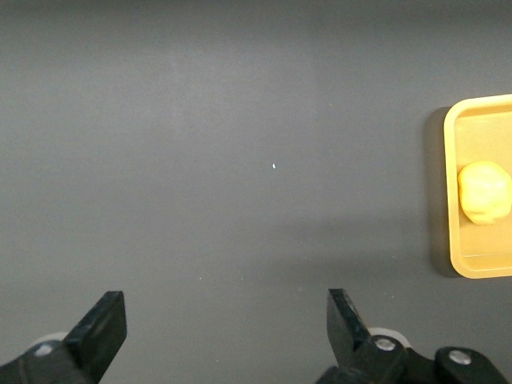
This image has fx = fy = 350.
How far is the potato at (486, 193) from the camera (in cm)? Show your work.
Physical size ~ 9.1 cm
Endpoints: (484, 160), (489, 223)
Size in pixels = sqrt((489 - 484)**2 + (223 - 160)**2) = 63 px
Depth = focal length * physical size / size in pixels = 350 * 9.1 / 63 = 50.6 cm
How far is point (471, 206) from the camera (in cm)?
49.2
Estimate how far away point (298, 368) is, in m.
0.561
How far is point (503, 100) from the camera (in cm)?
48.1
